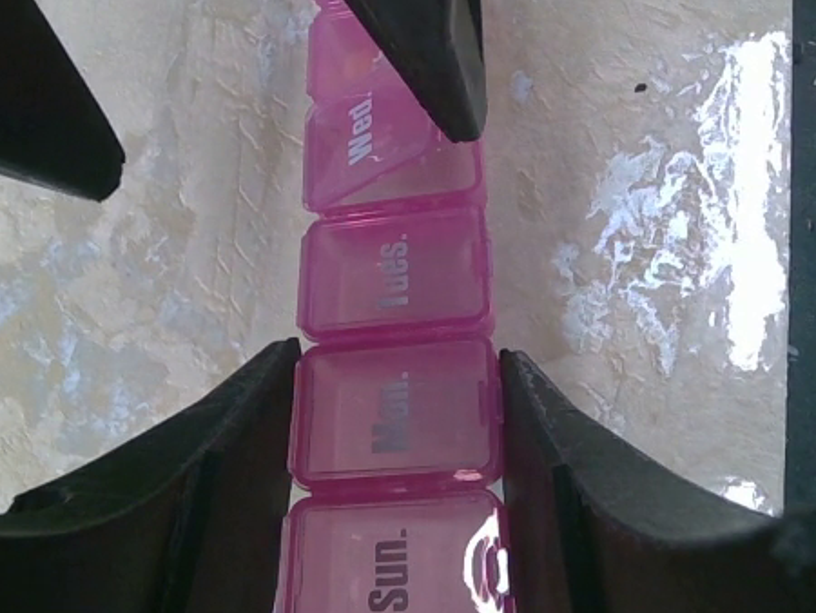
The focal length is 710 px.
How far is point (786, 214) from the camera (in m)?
0.18
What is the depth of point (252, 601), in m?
0.10
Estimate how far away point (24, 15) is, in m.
0.13
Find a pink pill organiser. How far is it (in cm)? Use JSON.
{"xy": [394, 586], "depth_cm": 11.5}
